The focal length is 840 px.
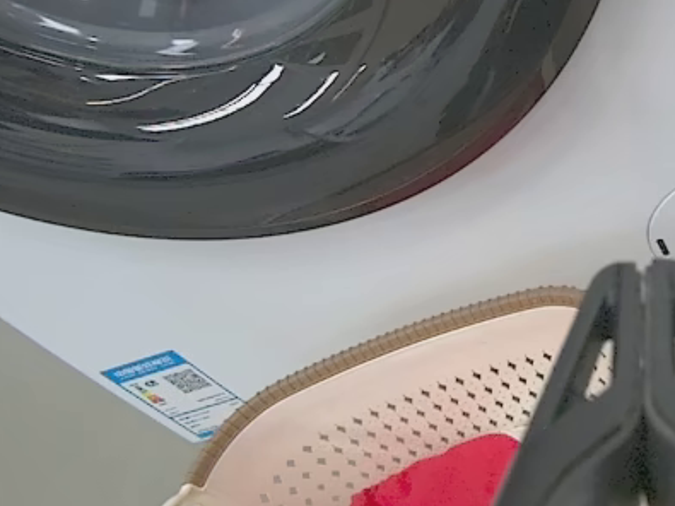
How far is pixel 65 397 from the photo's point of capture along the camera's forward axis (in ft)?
3.22

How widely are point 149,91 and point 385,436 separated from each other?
10.50 inches

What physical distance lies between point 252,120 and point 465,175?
0.429 feet

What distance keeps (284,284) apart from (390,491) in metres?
0.16

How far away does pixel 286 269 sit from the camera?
0.62m

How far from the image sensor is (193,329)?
2.270 feet

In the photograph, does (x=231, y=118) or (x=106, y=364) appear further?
(x=106, y=364)

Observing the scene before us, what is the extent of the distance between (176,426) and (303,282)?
0.791 feet

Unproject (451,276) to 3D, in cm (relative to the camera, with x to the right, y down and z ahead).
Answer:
(7.9, 1.8, 61.5)

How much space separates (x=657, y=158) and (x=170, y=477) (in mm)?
515

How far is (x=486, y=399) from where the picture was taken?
0.57 m

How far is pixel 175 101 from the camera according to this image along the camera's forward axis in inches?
19.65

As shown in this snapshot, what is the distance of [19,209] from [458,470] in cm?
30.0

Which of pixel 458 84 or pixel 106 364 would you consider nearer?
pixel 458 84

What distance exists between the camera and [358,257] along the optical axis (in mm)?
608

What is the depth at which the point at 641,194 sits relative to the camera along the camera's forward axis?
20.79 inches

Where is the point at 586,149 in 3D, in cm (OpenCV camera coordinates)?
(14.8, -6.1, 50.3)

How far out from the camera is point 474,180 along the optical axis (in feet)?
1.76

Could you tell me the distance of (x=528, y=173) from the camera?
526 millimetres

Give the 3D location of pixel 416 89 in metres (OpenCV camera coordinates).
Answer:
(0.038, -0.082, 0.438)
